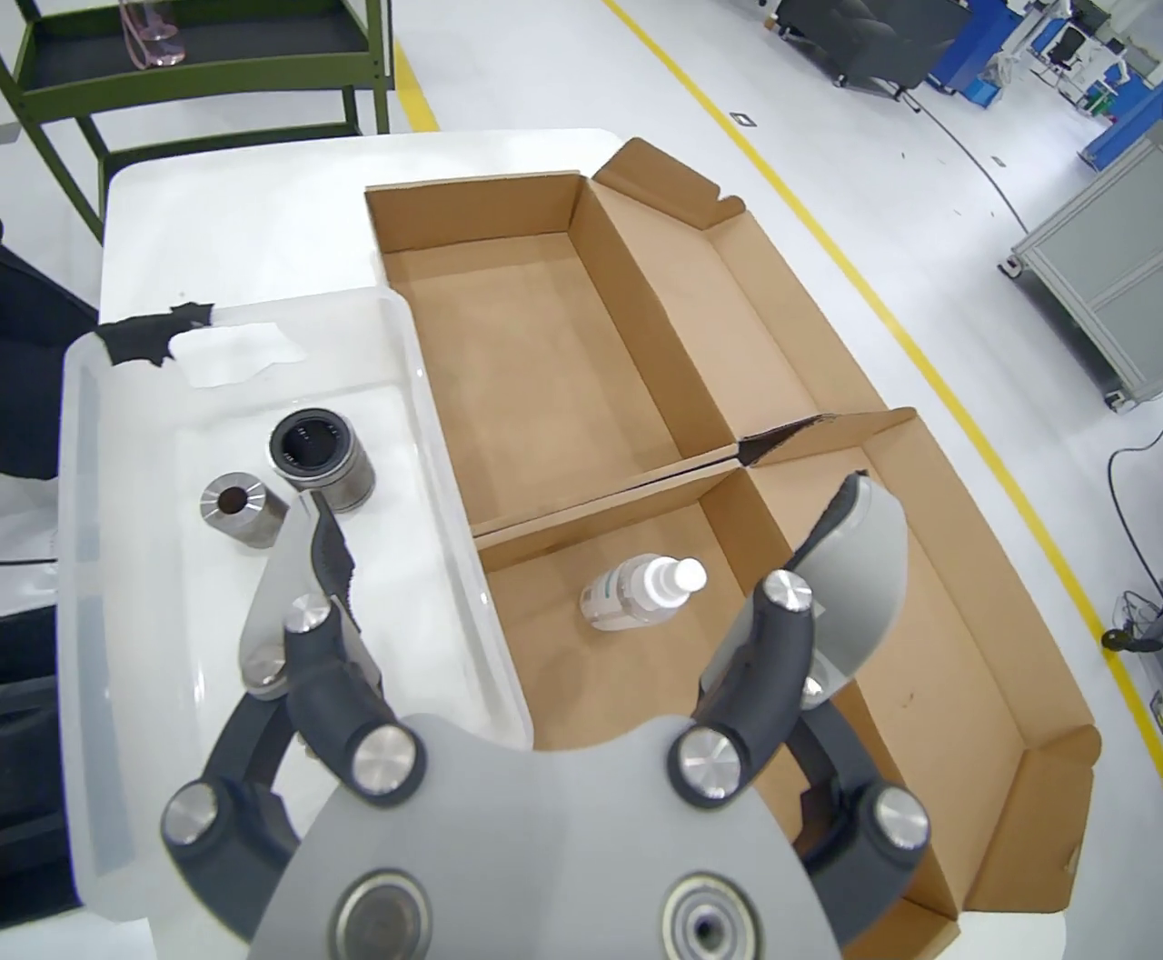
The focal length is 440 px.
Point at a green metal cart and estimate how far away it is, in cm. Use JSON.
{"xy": [183, 55], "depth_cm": 74.6}
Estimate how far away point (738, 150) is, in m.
1.789
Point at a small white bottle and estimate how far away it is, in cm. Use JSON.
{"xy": [636, 591], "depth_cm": 23.0}
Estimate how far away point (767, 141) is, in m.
1.886
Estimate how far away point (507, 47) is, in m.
1.755
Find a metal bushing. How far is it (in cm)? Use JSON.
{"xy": [234, 505], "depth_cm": 26.6}
